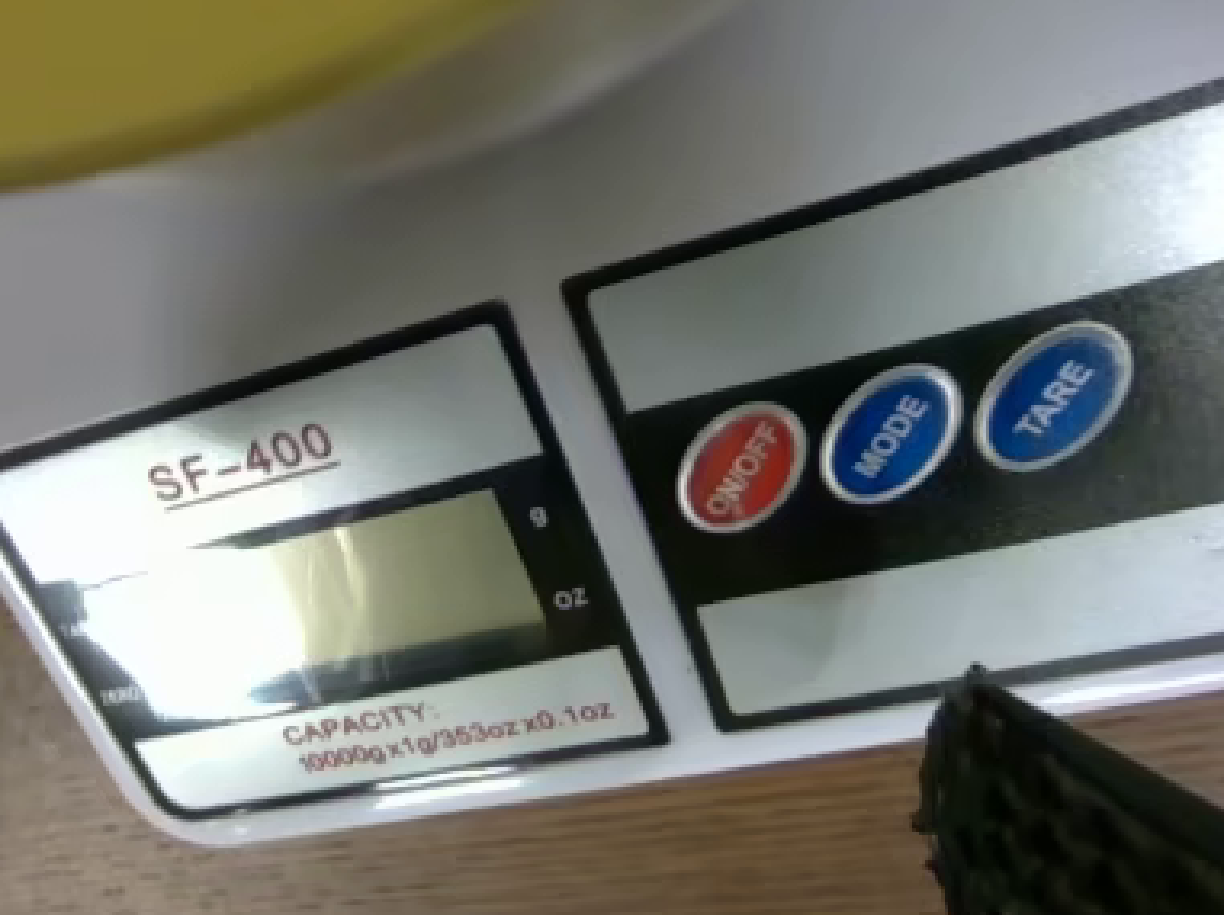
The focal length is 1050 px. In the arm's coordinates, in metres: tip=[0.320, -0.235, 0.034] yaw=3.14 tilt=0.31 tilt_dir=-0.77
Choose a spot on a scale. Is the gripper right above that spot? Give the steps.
Scale: at (515, 476)
Going straight down, the gripper lands at: (493, 619)
Gap right in the image ~ 0.002 m
Gap up in the image ~ 0.018 m
Image right, in the arm's axes = (cos(yaw), sin(yaw)) = (cos(3.14), sin(3.14)) = (-1.000, 0.002)
Image up, in the arm's axes = (-sin(yaw), cos(yaw)) = (-0.002, -1.000)
Move = gap right * image right + gap up * image up = 0.002 * (-1.000, 0.002) + 0.018 * (-0.002, -1.000) = (-0.002, -0.018) m
Goal = tip + move = (0.320, -0.235) + (-0.002, -0.018) = (0.318, -0.253) m
Distance to move = sqrt((-0.002)**2 + (-0.018)**2) = 0.018 m
Lined up (within 0.02 m)? 0.018 < 0.02, so yes
